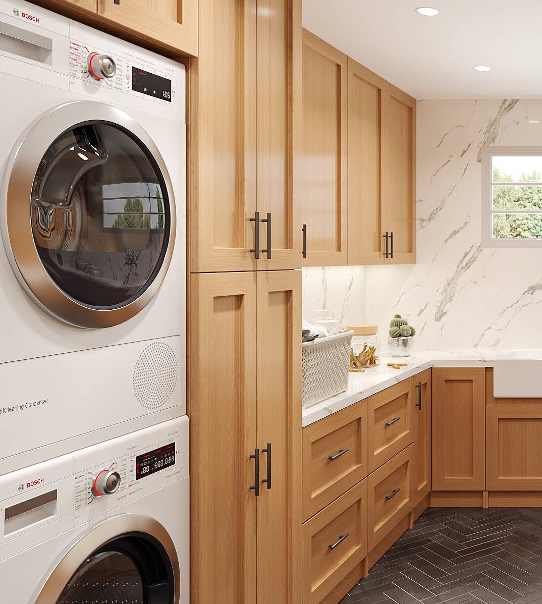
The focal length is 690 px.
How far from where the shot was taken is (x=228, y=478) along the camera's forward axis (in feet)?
6.93

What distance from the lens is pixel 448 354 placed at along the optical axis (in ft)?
14.0

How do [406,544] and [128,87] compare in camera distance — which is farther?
[406,544]

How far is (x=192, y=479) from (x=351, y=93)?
230 cm

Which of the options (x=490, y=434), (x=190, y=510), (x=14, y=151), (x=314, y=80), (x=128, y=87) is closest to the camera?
(x=14, y=151)

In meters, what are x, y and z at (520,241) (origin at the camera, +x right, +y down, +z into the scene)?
(1.66, -0.40, 4.51)

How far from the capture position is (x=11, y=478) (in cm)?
139

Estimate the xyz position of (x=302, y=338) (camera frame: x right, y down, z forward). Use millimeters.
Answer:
(119, 137, 2641)

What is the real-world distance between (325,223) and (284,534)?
147 cm

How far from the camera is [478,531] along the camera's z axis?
12.3 ft

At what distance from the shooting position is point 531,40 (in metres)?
3.15

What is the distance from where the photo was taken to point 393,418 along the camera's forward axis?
344cm

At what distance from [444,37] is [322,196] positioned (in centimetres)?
93

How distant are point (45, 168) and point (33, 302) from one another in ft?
0.90

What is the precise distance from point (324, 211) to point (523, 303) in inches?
76.5

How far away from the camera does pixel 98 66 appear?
61.3 inches

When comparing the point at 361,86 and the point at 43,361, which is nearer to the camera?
the point at 43,361

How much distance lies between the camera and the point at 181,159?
1.86m

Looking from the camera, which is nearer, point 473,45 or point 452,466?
point 473,45

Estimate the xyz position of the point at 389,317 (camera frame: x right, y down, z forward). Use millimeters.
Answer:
(799, 103, 4615)

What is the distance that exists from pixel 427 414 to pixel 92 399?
108 inches

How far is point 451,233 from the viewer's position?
15.0ft

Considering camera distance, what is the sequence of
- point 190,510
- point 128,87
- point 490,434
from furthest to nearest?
1. point 490,434
2. point 190,510
3. point 128,87
